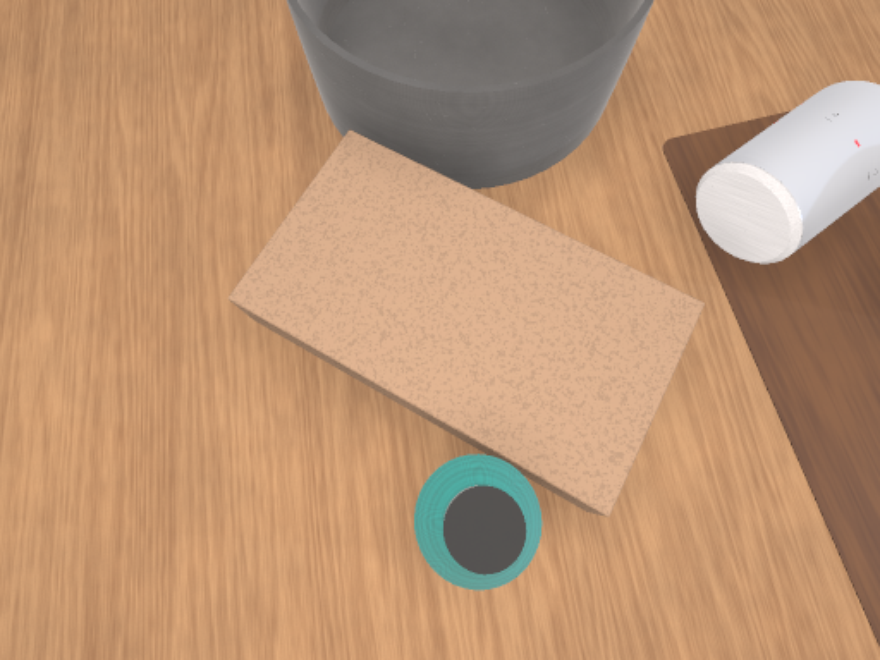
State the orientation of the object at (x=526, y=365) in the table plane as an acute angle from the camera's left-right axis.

Roughly 30 degrees.

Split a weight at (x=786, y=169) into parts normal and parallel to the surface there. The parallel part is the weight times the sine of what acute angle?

Roughly 7 degrees.

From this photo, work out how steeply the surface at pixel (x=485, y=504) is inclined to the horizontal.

Roughly 0 degrees.

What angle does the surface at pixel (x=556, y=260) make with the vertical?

Roughly 90 degrees.

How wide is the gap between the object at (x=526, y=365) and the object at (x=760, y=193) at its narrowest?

Roughly 0.06 m.

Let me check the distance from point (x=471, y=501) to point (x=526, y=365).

Roughly 0.12 m.

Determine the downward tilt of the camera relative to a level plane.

Roughly 74 degrees.

